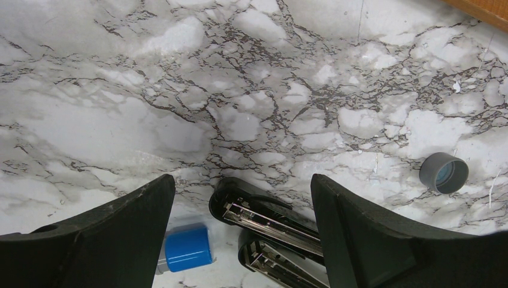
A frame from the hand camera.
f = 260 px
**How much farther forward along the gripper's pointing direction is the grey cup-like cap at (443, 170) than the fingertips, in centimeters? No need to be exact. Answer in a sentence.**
In the pointing direction, the distance still to close between the jaws and the grey cup-like cap at (443, 170) is 5 cm.

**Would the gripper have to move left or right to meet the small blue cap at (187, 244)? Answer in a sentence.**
For alignment with the small blue cap at (187, 244), the direction of travel is left.

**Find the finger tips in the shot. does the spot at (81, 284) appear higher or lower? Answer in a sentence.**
The spot at (81, 284) is lower in the shot.

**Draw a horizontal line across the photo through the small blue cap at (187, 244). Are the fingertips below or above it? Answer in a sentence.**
In the photo, the fingertips are above the small blue cap at (187, 244).

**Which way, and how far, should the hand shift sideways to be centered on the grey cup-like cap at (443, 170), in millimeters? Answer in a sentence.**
Relative to the jaws, the side-to-side position of the grey cup-like cap at (443, 170) is 171 mm to the right.

